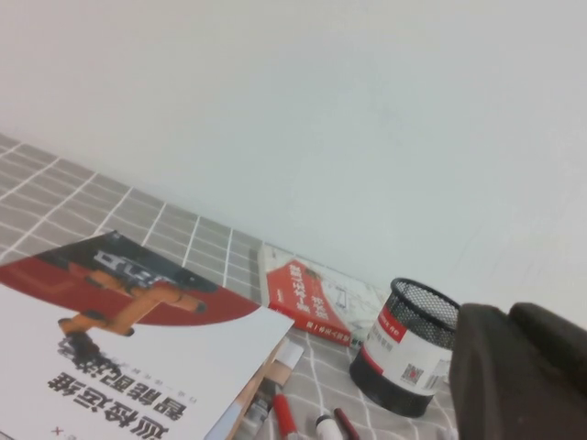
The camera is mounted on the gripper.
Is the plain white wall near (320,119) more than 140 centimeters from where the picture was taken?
no
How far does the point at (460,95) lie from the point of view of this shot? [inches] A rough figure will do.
29 inches
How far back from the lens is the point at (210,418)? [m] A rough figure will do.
0.37 meters
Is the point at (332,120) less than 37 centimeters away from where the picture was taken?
no
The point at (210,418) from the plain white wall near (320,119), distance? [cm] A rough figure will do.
47 centimeters
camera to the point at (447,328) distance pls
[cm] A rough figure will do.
50 centimeters
